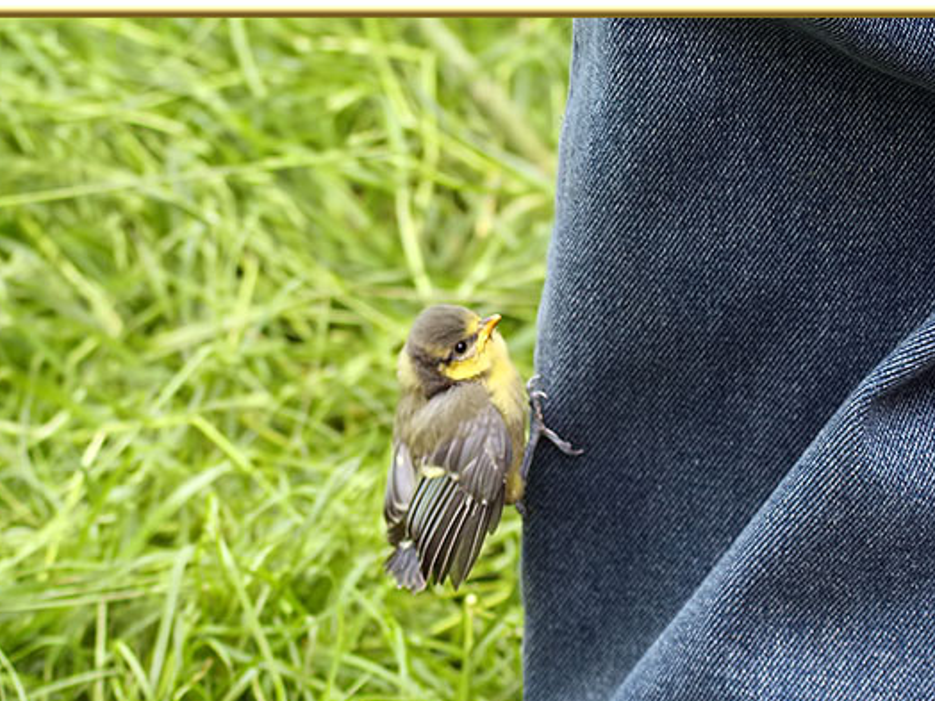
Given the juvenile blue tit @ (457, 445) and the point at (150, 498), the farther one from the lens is the point at (150, 498).
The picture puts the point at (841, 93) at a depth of 0.80m.
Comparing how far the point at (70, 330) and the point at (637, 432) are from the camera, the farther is the point at (70, 330).
